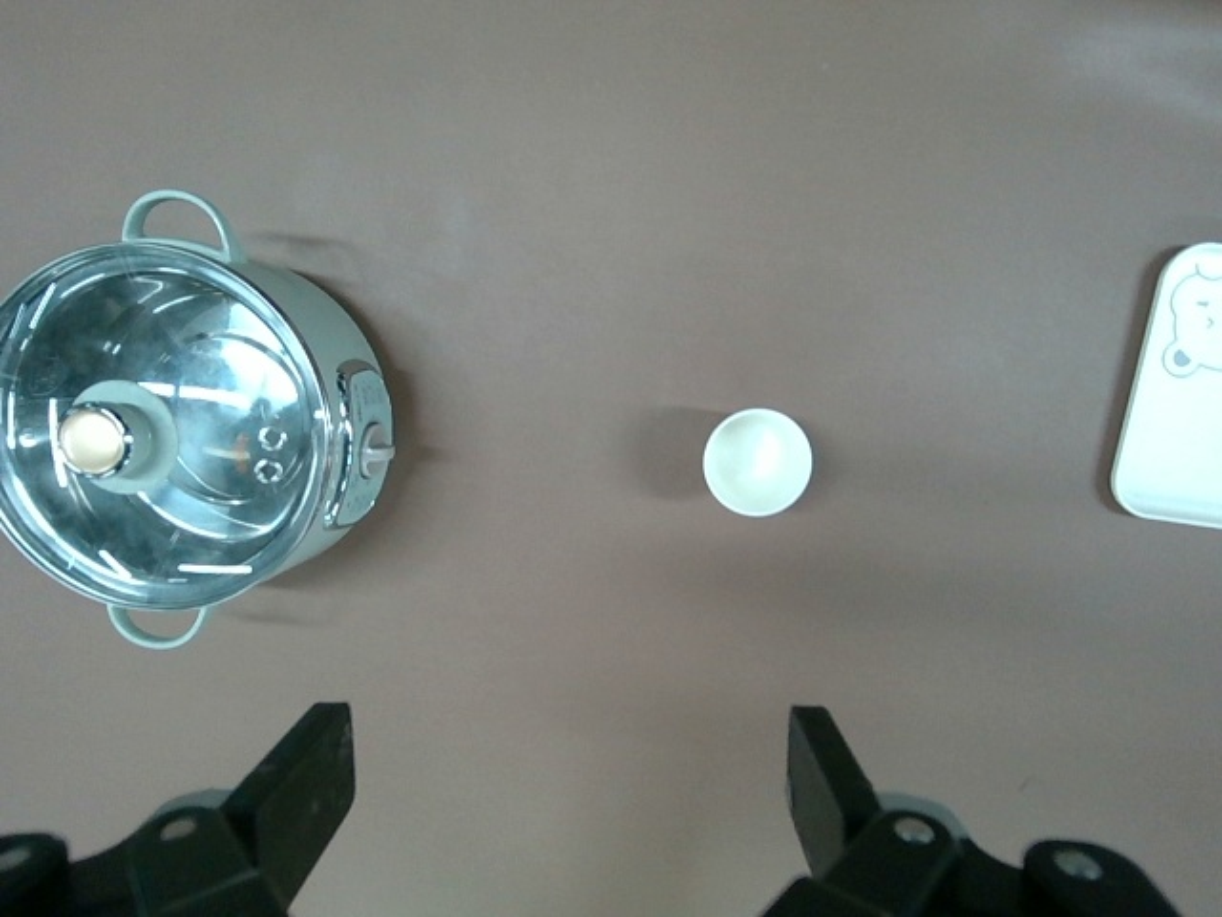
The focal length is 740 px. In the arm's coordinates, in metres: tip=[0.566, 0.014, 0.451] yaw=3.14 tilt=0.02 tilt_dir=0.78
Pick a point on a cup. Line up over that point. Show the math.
Cup: pixel (757, 453)
Where the gripper would land: (612, 486)
Gap right in the picture: about 0.109 m
Gap up in the picture: about 0.030 m
Picture right, in the arm's axes = (cos(yaw), sin(yaw)) = (cos(3.14), sin(3.14)) = (-1.000, 0.002)
Picture up, in the arm's axes = (-sin(yaw), cos(yaw)) = (-0.002, -1.000)
Move = gap right * picture right + gap up * picture up = 0.109 * (-1.000, 0.002) + 0.030 * (-0.002, -1.000) = (-0.109, -0.030) m
Goal = tip + move = (0.566, 0.014) + (-0.109, -0.030) = (0.457, -0.016) m
Length of the move = sqrt((-0.109)^2 + (-0.030)^2) = 0.113 m
Lined up before moving (within 0.02 m)? 0.113 >= 0.02, so no
